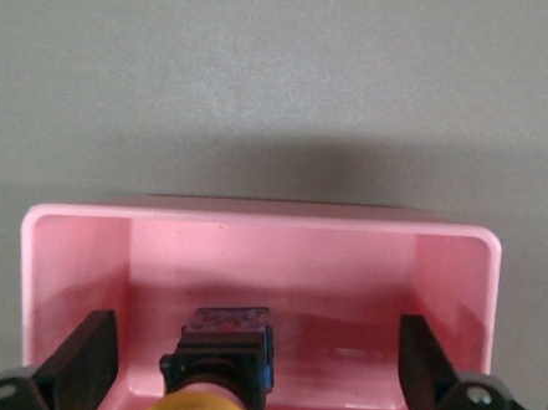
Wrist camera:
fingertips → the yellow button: 3.4 cm.
